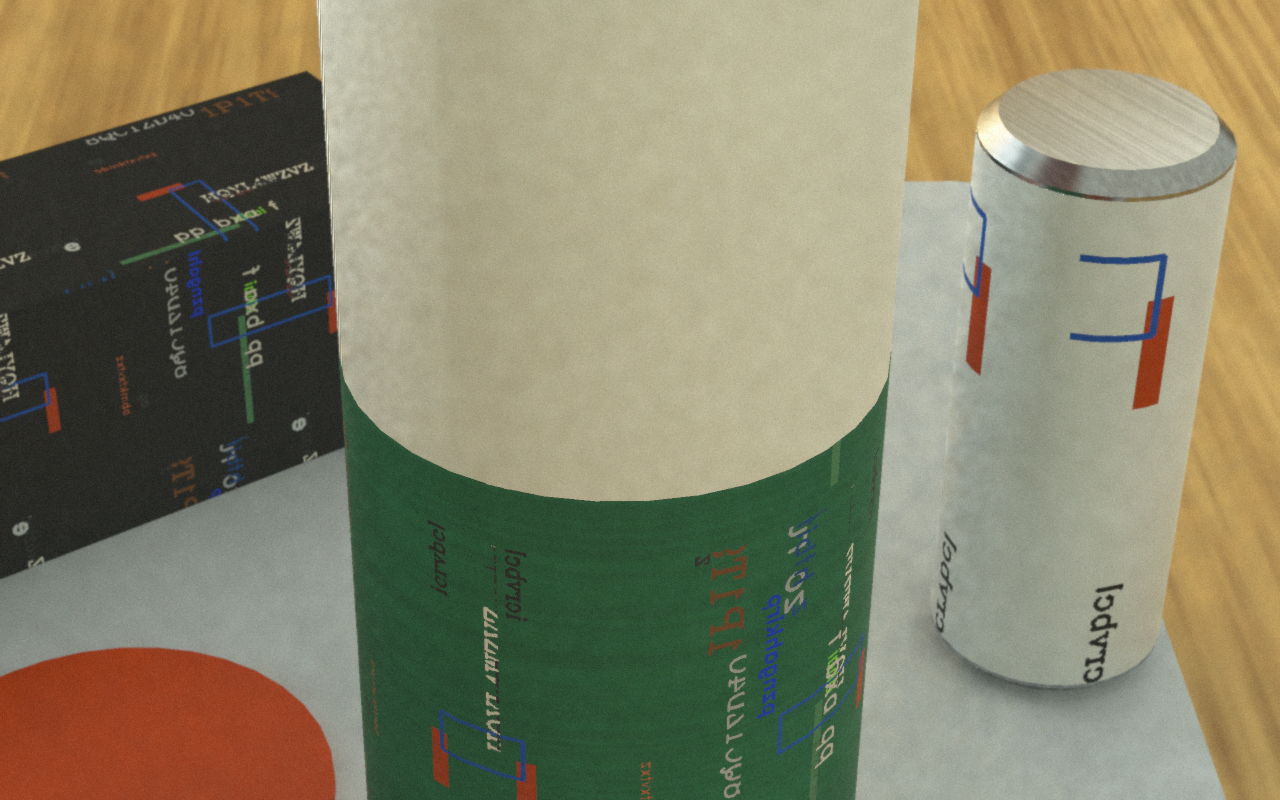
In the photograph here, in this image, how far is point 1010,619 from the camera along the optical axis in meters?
0.558

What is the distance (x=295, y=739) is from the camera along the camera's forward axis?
54.8cm

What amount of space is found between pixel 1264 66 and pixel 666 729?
1.712ft

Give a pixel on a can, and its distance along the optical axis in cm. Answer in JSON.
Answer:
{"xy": [1076, 372], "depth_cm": 51.9}

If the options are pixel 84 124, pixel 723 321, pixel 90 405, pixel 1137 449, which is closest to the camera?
pixel 723 321

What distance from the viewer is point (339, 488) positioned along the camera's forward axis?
633 millimetres

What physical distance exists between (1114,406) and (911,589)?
0.096 meters

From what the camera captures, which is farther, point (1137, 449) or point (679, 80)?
point (1137, 449)

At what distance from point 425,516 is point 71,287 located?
0.221 m

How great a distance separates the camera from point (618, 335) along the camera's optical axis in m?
0.350

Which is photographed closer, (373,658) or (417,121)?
(417,121)

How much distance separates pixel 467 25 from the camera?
0.329 meters

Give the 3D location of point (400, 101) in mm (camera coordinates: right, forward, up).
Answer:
(-33, 343, 41)

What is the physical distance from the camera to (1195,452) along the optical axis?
0.653 meters

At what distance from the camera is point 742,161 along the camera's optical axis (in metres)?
0.339

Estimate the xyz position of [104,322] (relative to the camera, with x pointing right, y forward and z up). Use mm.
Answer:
(-124, 583, 18)

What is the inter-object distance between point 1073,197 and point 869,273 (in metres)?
0.141

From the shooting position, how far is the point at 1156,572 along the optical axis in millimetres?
559
